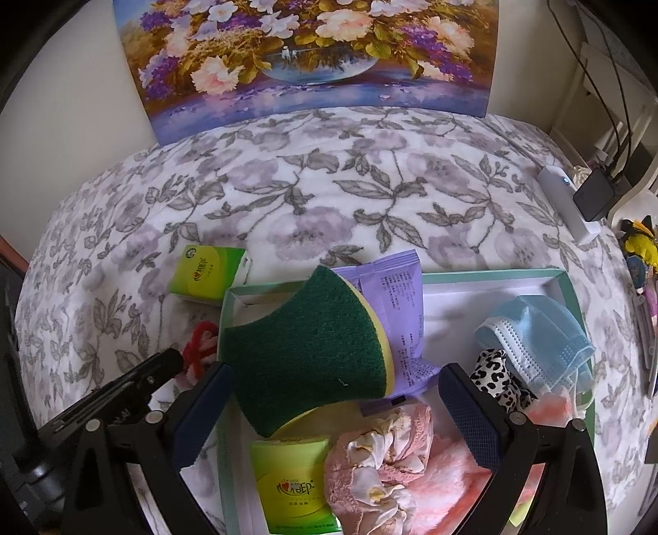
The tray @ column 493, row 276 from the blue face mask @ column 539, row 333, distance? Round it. 0.06 metres
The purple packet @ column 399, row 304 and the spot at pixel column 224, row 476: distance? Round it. 0.17 metres
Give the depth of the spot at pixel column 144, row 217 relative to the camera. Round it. 0.26 metres
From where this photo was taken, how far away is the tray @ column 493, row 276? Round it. 0.17 metres
